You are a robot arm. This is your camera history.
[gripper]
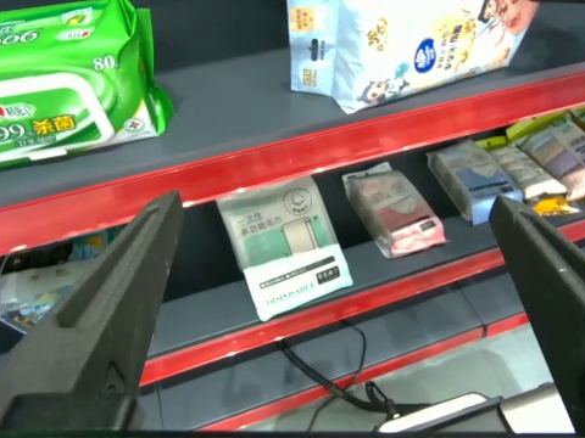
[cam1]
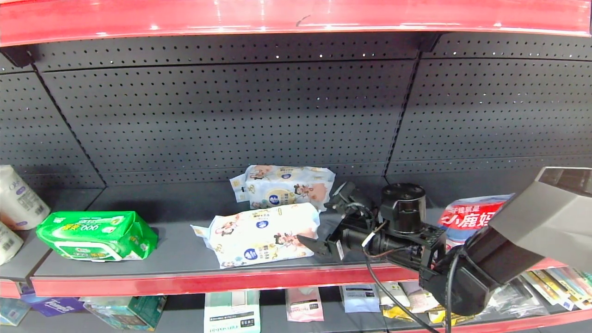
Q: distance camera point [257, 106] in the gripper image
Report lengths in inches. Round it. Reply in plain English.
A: The distance between the lens and point [257, 106] in the gripper image is 16 inches.
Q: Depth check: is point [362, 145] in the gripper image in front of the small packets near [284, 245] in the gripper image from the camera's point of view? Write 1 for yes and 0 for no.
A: 1
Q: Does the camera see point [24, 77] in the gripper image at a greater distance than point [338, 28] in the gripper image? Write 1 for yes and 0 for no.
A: 0
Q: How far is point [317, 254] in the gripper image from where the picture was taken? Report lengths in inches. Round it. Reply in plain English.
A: Seen from the camera, point [317, 254] in the gripper image lies at a depth of 28 inches.
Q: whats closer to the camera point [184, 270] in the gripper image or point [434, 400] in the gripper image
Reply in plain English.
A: Out of point [184, 270] in the gripper image and point [434, 400] in the gripper image, closest to the camera is point [184, 270] in the gripper image.
